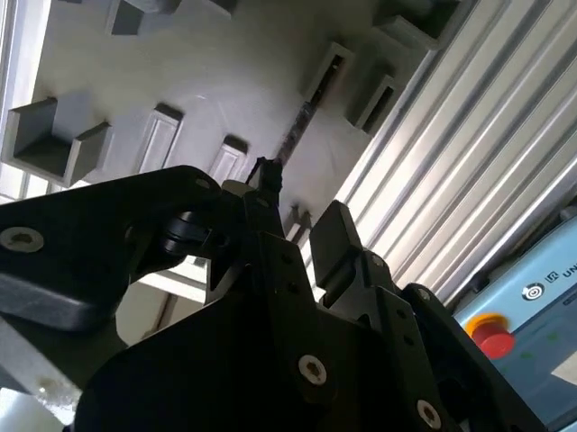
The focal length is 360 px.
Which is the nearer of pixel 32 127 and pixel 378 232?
pixel 32 127

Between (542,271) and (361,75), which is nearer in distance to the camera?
(361,75)

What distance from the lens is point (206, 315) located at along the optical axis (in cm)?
7.3

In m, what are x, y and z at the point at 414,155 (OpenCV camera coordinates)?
(0.092, -0.044, 0.258)

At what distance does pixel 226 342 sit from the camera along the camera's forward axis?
0.070 meters

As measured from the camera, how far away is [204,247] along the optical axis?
104 mm

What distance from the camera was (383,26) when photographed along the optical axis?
20.1 centimetres

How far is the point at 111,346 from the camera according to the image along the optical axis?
0.066 meters

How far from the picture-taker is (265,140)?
240mm

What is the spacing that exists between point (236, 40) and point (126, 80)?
7.2cm

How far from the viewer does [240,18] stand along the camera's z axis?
0.677 ft

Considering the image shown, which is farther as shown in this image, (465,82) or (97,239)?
(465,82)

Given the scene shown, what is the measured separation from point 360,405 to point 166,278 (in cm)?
25.8

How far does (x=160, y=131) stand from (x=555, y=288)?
12.61 inches

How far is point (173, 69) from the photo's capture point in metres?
0.217

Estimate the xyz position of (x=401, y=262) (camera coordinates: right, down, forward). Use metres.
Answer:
(0.097, 0.040, 0.303)

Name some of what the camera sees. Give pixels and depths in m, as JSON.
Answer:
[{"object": "ram", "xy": [297, 135], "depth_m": 0.238}]

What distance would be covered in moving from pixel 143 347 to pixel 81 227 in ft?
0.102
